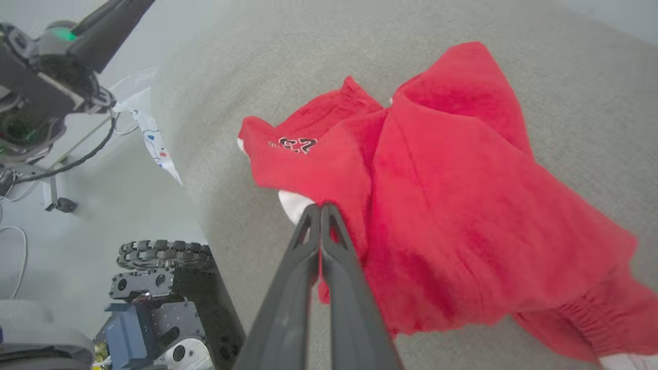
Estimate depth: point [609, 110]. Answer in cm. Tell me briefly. From the lens, point [609, 110] is about 16.4 centimeters away.
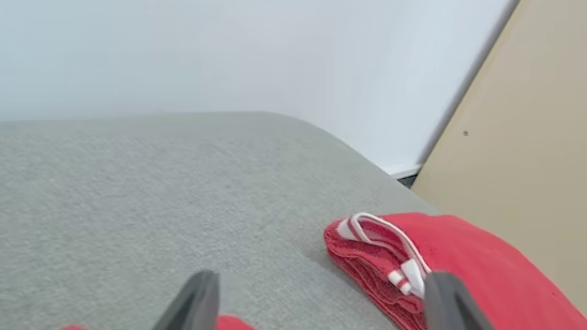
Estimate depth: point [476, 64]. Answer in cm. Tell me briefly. From the lens, point [476, 64] is about 115.1 centimeters away.
